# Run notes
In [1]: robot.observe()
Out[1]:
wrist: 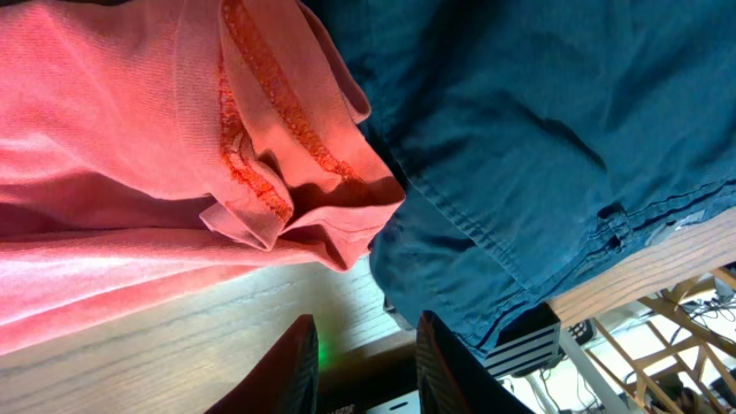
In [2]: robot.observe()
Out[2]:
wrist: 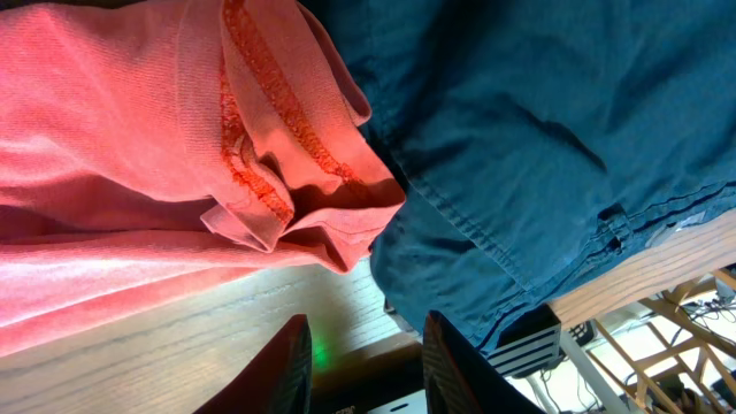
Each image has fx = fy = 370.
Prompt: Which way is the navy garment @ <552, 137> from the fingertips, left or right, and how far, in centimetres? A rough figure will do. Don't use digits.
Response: Right by seven centimetres.

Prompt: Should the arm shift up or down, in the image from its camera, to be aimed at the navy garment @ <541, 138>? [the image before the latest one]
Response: Up.

